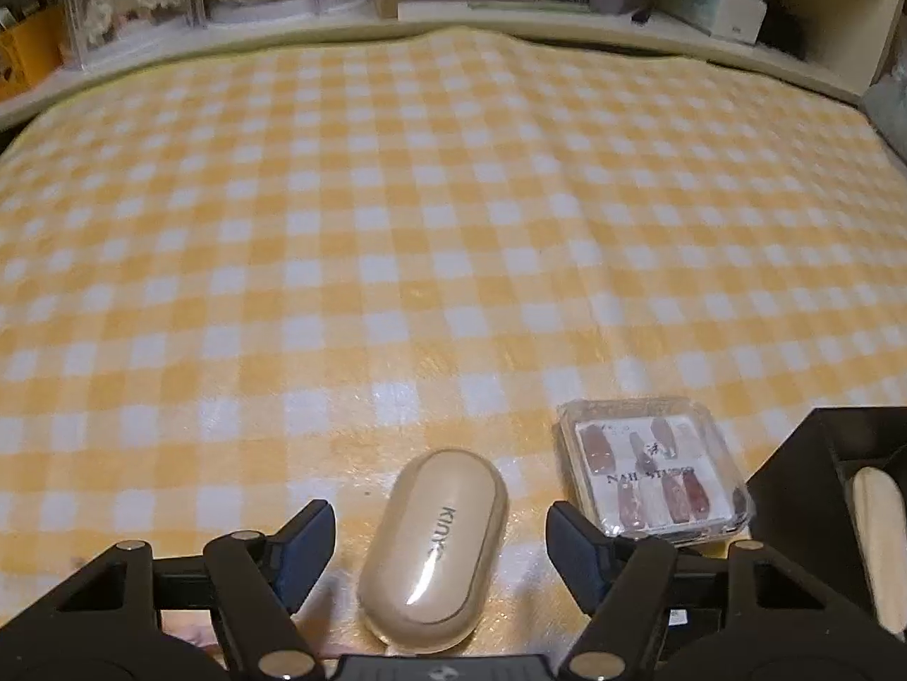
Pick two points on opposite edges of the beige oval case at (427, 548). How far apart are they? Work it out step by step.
Actual size ~ 4.1 cm
Endpoints: (374, 534), (494, 567)
Apparent size = sqrt((494 - 374)**2 + (567 - 534)**2) = 124 px
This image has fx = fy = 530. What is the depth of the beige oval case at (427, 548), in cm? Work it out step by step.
Depth = focal length * actual size / apparent size = 530 * 4.1 / 124 = 17.5 cm
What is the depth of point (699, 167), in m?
0.35
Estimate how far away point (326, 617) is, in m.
0.18
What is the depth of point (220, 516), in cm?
19.2
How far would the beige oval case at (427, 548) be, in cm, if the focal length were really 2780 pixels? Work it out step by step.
Depth = focal length * actual size / apparent size = 2780 * 4.1 / 124 = 91.9 cm
